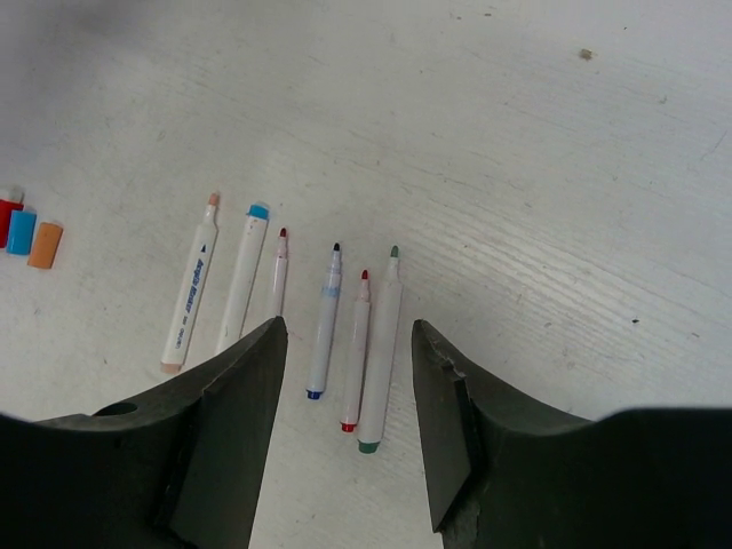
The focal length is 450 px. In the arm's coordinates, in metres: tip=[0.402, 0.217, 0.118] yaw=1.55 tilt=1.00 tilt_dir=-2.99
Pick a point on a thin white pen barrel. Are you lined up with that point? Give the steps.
Thin white pen barrel: at (357, 353)
Spot straight below the gripper: (400, 327)
Gap right in the image ≈ -0.025 m
Gap up in the image ≈ -0.016 m
Image right, in the arm's axes = (cos(yaw), sin(yaw)) = (cos(1.55), sin(1.55)) = (0.021, 1.000)
Image up, in the arm's axes = (-sin(yaw), cos(yaw)) = (-1.000, 0.021)
Move = gap right · image right + gap up · image up = -0.025 · (0.021, 1.000) + (-0.016) · (-1.000, 0.021) = (0.015, -0.025) m
New position = tip + move = (0.402, 0.217) + (0.015, -0.025) = (0.417, 0.192) m
Length of the move = √(0.015² + (-0.025)²) = 0.029 m
Lined up (within 0.02 m)? 0.029 ≥ 0.02, so no
